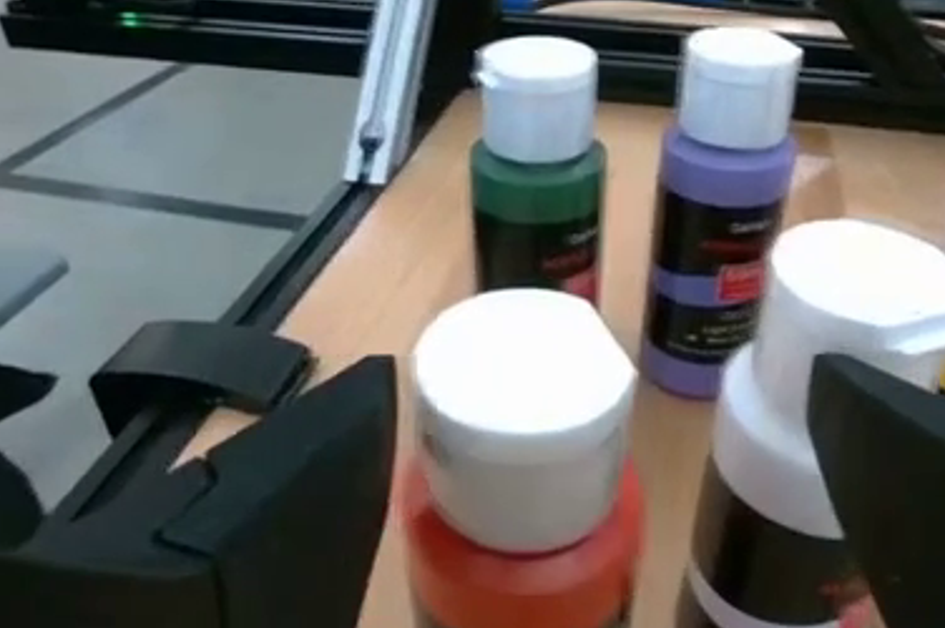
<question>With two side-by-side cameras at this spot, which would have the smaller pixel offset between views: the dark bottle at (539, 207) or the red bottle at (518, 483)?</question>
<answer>The dark bottle</answer>
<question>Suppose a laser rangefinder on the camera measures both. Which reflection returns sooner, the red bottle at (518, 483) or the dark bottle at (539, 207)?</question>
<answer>The red bottle</answer>
